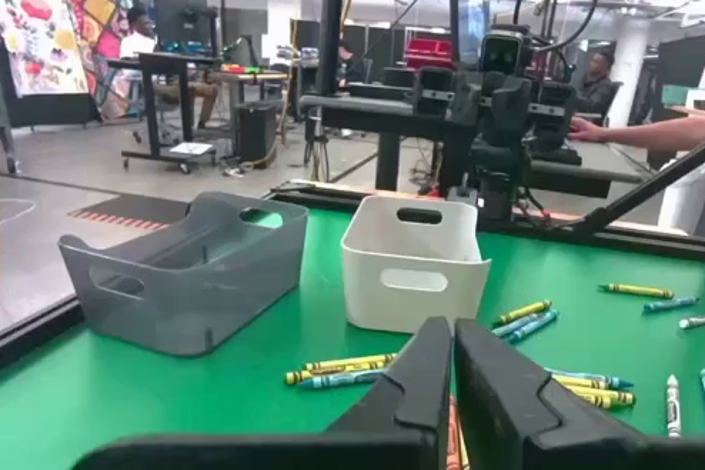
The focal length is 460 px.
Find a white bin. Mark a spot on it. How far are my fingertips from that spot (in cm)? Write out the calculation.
Where the fingertips would meet: pixel (453, 338), depth: about 11.0 cm
White bin: pixel (414, 267), depth: about 40.0 cm
Ahead = object depth - fingertip depth = 40.0 - 11.0 = 29.0 cm
Right of the fingertips: about -0.7 cm
Down from the fingertips: about -1.0 cm
Total distance = sqrt(ahead^2 + right^2 + down^2) = sqrt(29.0^2 + (-0.7)^2 + (-1.0)^2) = 29.0 cm
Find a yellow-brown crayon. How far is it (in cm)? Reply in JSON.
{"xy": [313, 366], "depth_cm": 36.9}
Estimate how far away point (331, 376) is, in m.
0.360
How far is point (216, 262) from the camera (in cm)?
35.9
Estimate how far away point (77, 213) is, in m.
2.955
